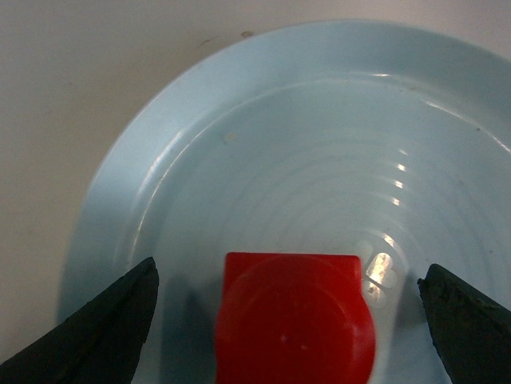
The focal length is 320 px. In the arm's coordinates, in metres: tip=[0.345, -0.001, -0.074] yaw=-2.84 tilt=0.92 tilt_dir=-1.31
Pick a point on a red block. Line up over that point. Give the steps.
Red block: pixel (295, 318)
Spot straight below the gripper: (290, 270)
Gap right in the picture ≈ -0.004 m
Gap up in the picture ≈ -0.016 m
Picture right, in the arm's axes = (cos(yaw), sin(yaw)) = (cos(-2.84), sin(-2.84)) = (-0.955, -0.297)
Picture up, in the arm's axes = (-sin(yaw), cos(yaw)) = (0.297, -0.955)
Move = gap right × picture right + gap up × picture up = -0.004 × (-0.955, -0.297) + (-0.016) × (0.297, -0.955) = (-0.001, 0.016) m
Target = tip + move = (0.345, -0.001) + (-0.001, 0.016) = (0.344, 0.015) m
Distance to move = √((-0.001)² + 0.016²) = 0.016 m
Lined up already (within 0.02 m)? 0.016 < 0.02, so yes
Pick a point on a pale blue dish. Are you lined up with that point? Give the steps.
Pale blue dish: pixel (144, 184)
Spot straight below the gripper: (290, 270)
Gap right in the picture ≈ -0.052 m
Gap up in the picture ≈ 0.030 m
Picture right, in the arm's axes = (cos(yaw), sin(yaw)) = (cos(-2.84), sin(-2.84)) = (-0.955, -0.297)
Picture up, in the arm's axes = (-sin(yaw), cos(yaw)) = (0.297, -0.955)
Move = gap right × picture right + gap up × picture up = -0.052 × (-0.955, -0.297) + 0.030 × (0.297, -0.955) = (0.059, -0.013) m
Target = tip + move = (0.345, -0.001) + (0.059, -0.013) = (0.404, -0.014) m
Distance to move = √(0.059² + (-0.013)²) = 0.060 m
Lined up (within 0.02 m)? 0.060 ≥ 0.02, so no
